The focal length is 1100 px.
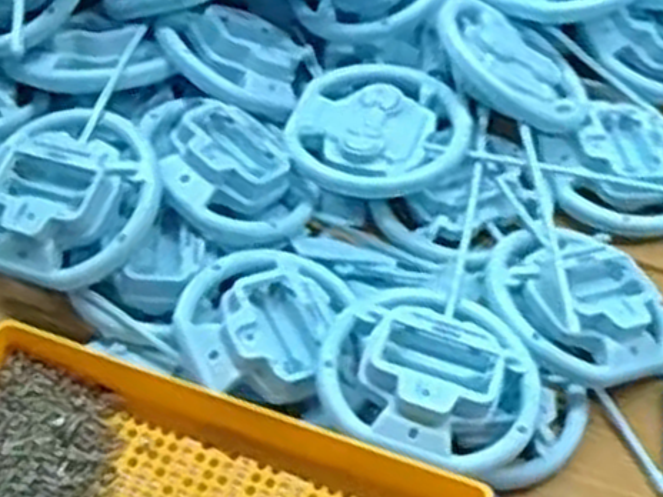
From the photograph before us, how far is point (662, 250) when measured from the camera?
0.638 m

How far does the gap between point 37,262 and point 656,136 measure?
0.369 m

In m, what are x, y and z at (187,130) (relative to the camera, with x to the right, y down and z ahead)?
(-0.077, -0.063, 0.594)

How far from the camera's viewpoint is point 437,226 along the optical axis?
2.016 ft

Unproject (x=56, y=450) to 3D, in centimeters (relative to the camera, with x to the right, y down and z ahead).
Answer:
(-12.6, 9.3, 49.7)

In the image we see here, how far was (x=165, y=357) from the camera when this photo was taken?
55.6 cm

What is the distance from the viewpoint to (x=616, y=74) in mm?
712

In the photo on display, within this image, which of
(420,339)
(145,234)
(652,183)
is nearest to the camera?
(420,339)

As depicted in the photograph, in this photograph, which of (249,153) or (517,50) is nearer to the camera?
(249,153)

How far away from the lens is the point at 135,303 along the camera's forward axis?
565 mm

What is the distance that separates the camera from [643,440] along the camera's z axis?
0.561 meters

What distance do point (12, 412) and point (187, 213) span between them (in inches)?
5.50

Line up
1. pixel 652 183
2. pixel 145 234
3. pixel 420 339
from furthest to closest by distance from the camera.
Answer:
pixel 652 183 → pixel 145 234 → pixel 420 339

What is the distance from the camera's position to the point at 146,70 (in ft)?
2.069

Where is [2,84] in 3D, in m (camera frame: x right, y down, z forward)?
(-0.190, -0.094, 0.632)

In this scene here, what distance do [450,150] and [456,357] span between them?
0.144m

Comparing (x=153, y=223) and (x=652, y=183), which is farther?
(x=652, y=183)

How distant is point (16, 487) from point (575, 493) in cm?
26.6

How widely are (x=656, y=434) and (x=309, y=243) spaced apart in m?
0.207

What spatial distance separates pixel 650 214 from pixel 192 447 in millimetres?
302

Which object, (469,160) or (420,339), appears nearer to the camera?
(420,339)

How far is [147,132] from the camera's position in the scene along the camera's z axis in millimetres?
605

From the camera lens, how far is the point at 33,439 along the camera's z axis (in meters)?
0.498
